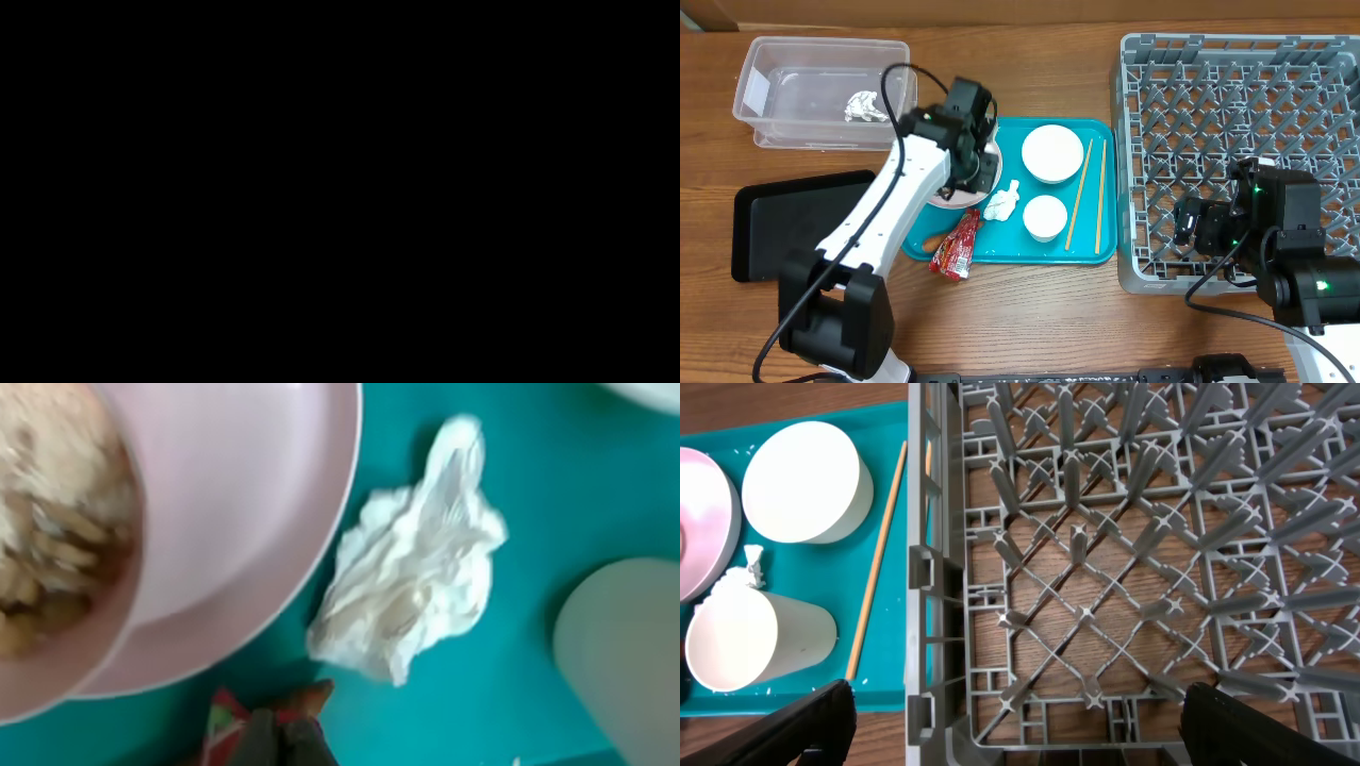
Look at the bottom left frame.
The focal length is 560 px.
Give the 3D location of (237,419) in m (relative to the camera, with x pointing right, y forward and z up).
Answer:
(-0.033, 0.177, 0.050)

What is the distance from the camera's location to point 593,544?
213 millimetres

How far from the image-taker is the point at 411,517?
7.31 inches

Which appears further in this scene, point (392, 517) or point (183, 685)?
point (183, 685)

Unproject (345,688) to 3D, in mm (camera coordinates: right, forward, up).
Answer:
(2, 218, -43)

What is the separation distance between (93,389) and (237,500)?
5.7 cm

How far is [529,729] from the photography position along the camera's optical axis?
0.23m

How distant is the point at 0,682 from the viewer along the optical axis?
164 millimetres

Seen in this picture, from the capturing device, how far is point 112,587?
0.17 metres

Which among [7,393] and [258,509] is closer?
[7,393]

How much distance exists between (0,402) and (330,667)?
5.59 inches

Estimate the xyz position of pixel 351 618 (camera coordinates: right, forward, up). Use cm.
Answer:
(0.3, 18.9, -1.5)

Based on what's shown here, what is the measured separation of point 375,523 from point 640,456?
100 millimetres

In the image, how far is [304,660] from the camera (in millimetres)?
211

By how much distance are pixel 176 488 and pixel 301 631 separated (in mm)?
69

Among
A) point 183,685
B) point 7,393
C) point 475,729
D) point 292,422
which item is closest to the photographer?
point 7,393

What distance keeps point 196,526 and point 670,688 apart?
0.475 ft

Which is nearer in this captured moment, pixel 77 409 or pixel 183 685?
pixel 77 409

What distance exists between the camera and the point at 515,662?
0.23m

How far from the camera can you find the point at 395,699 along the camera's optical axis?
0.732ft

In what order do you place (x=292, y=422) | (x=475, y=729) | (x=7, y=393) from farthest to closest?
(x=475, y=729) > (x=292, y=422) > (x=7, y=393)

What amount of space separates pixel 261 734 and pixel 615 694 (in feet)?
0.44

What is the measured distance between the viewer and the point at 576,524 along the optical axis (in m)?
0.21
